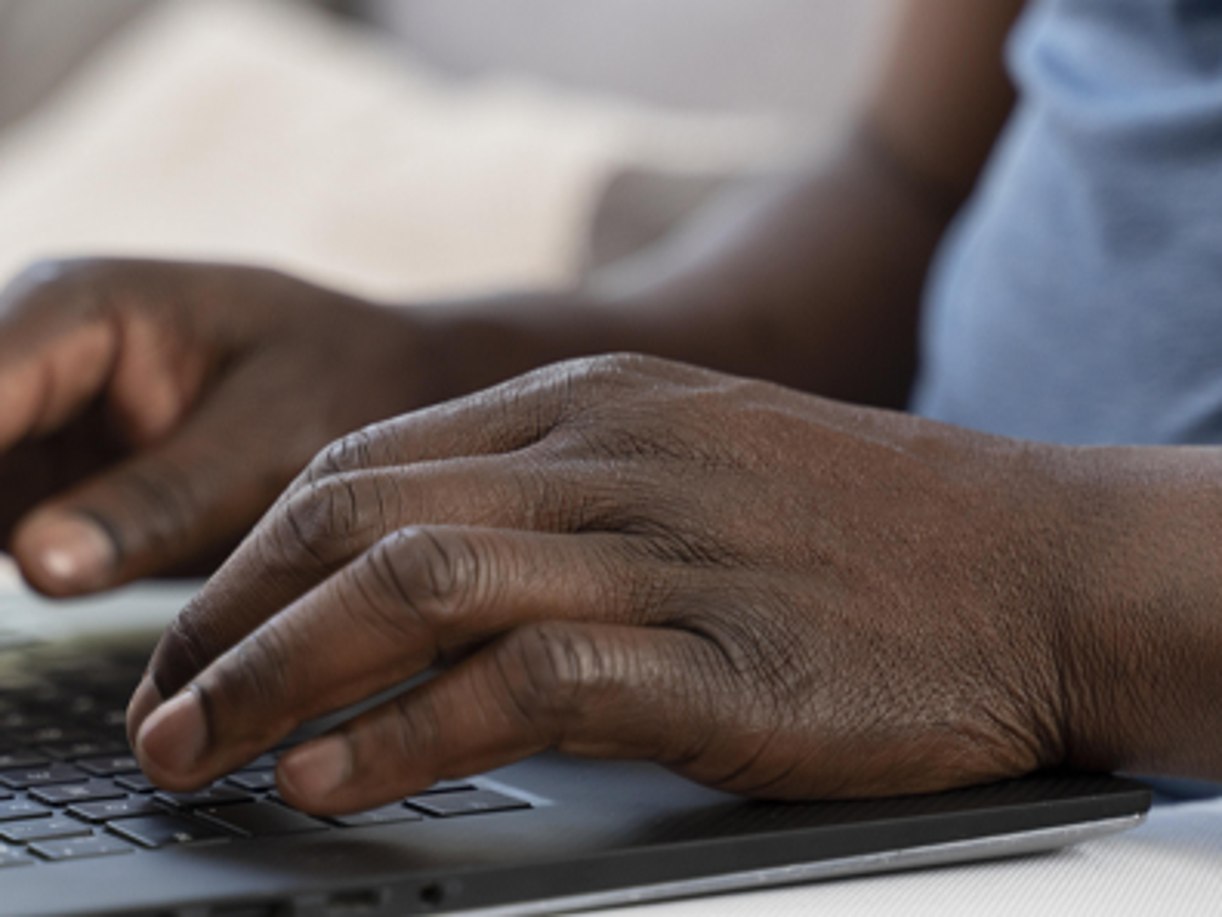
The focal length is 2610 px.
Input: Using depth, how far is the keyboard key @ (467, 804) from the laptop keyboard @ (38, 757) in cm? Just the number.
Output: 7.6
Input: Tell me the distance between the spot at pixel (973, 532) and the spot at pixel (1050, 674). Give it in cm. Just the number.
Output: 2.4
Input: what depth is the spot at pixel (1205, 316) at
Give it in cm. Just the number.
Output: 52.2
Input: Tell me if the keyboard key @ (467, 804) is nearer to the camera than 75 centimeters. Return a boolean.
Output: True
Input: What depth does the camera see the laptop keyboard @ (38, 757) at in cm? Just the number.
Output: 41.9
